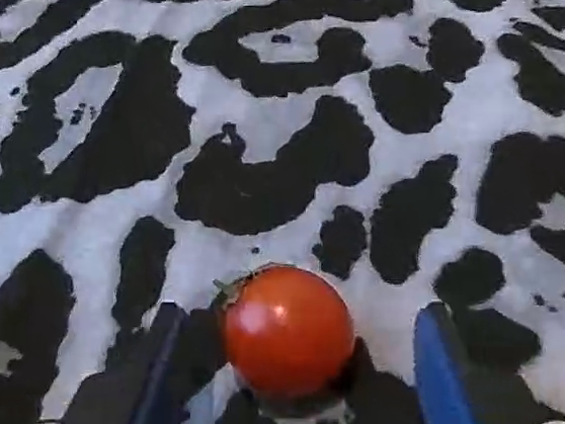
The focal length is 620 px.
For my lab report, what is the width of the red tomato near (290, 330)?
0.027 m
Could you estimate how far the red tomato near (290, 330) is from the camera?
0.119 m
